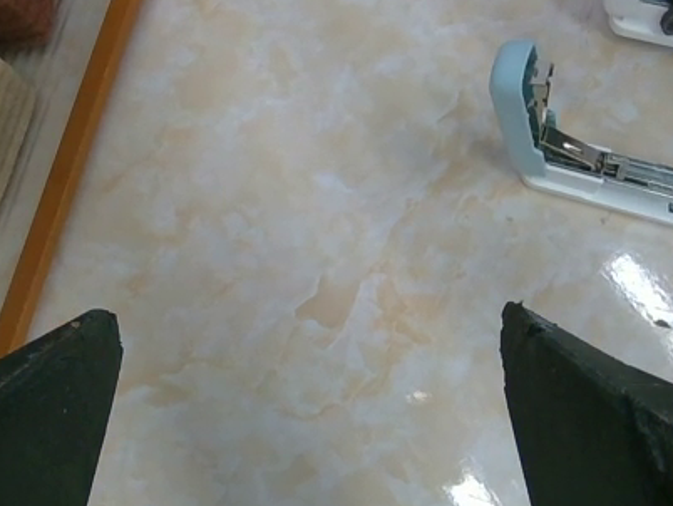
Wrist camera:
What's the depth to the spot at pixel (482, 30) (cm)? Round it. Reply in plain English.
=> The depth of the spot at pixel (482, 30) is 43 cm.
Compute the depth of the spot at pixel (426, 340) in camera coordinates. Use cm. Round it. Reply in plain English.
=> The spot at pixel (426, 340) lies at roughly 39 cm from the camera.
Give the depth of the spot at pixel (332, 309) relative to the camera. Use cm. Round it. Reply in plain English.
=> The spot at pixel (332, 309) sits 40 cm from the camera.
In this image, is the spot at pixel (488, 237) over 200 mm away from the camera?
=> yes
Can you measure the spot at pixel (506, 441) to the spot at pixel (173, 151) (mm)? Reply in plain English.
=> From the spot at pixel (506, 441) to the spot at pixel (173, 151) it is 274 mm.
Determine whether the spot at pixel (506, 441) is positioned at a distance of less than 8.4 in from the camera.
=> no
